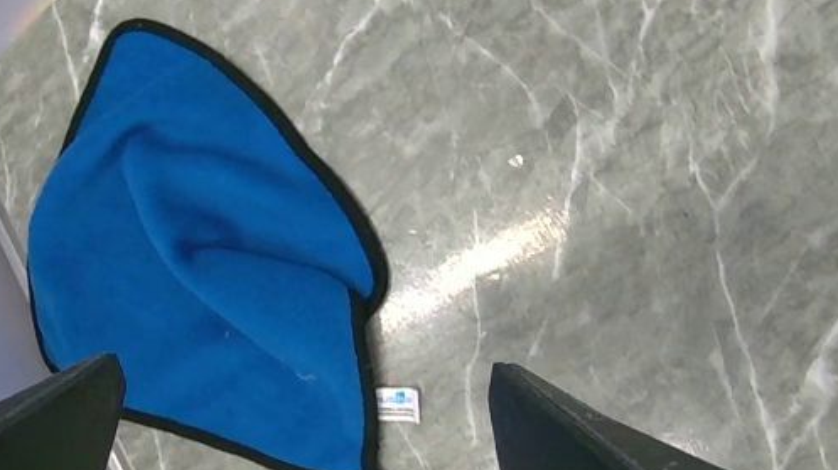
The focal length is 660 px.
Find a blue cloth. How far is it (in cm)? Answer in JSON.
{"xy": [203, 253], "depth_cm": 39.0}
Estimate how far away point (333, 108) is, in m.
0.393
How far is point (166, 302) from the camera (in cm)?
43.7
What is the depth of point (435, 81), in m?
0.370
